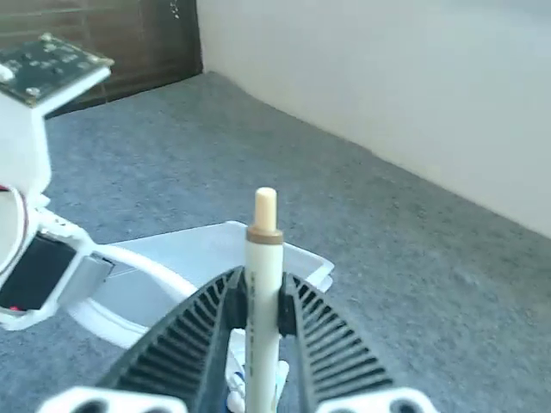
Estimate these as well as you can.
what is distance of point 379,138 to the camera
0.554 meters

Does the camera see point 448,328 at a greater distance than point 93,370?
yes

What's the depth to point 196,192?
0.467 meters

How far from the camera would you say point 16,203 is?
0.146 meters

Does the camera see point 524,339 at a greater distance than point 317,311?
yes

